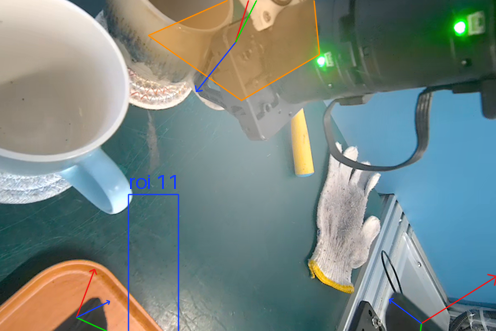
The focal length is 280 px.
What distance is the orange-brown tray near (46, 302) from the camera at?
Approximately 7.8 inches.
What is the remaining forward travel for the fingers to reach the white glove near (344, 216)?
Approximately 10.4 inches.
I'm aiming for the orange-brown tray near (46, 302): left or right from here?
Left.
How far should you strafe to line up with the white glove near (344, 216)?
6.0 inches right.
